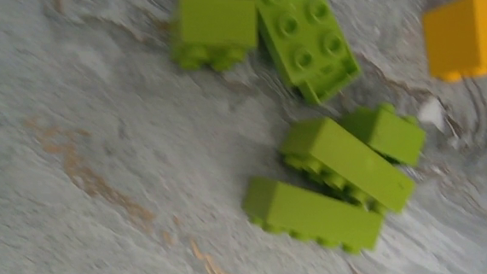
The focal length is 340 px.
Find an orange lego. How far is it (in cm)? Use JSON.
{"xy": [457, 36], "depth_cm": 18.5}
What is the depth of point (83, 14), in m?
0.147
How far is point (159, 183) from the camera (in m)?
0.164
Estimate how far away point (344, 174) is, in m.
0.159
